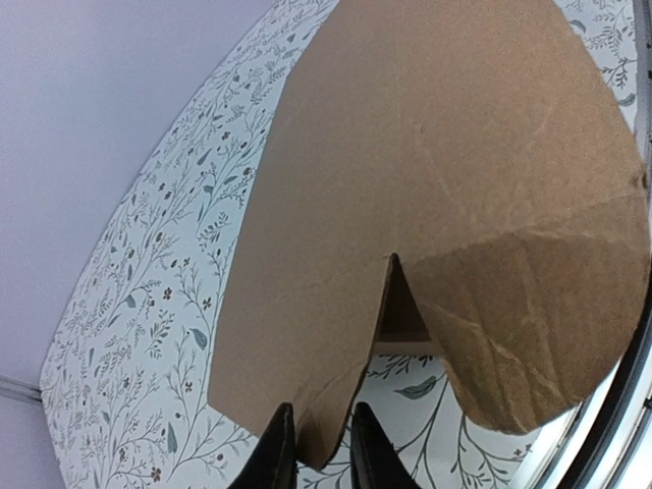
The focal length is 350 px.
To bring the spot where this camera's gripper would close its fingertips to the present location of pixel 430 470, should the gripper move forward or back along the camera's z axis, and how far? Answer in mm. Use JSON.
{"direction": "forward", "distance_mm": 80}

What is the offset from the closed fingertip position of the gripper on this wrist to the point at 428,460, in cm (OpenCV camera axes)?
(6.4, 8.3, 8.4)

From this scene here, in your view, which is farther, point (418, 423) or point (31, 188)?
point (31, 188)

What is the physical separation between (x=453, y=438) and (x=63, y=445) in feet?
1.92

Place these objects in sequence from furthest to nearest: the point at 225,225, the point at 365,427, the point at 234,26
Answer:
1. the point at 234,26
2. the point at 225,225
3. the point at 365,427

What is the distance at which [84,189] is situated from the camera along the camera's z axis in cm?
53.8

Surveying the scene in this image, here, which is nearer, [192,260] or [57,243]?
[192,260]

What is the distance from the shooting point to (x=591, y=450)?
5.16 inches

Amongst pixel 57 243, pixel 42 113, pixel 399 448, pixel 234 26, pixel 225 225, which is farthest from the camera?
pixel 234 26

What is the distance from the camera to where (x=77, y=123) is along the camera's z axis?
1.611ft

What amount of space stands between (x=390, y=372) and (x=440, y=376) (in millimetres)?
34

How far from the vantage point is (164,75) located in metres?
0.58

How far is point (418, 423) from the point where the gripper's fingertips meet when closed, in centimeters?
13.0

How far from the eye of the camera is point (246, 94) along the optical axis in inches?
19.86

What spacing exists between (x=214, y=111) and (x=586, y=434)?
61.2cm

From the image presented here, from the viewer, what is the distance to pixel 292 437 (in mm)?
81

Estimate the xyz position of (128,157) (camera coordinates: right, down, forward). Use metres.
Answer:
(-0.372, -0.157, 0.584)

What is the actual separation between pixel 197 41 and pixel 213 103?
18.0cm

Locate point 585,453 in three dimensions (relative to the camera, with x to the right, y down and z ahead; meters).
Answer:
(0.150, 0.122, 0.133)

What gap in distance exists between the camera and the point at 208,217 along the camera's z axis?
0.40m

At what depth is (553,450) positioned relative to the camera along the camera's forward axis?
14.3cm

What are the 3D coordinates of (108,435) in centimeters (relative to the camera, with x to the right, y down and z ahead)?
(-27.3, 25.0, 33.6)

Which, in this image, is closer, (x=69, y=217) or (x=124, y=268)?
(x=124, y=268)

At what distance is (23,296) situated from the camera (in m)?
0.49

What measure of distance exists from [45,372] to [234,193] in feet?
1.91

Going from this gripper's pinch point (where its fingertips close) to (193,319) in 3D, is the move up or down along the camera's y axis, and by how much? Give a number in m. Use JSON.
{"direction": "down", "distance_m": 0.030}

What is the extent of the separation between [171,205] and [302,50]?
0.30m
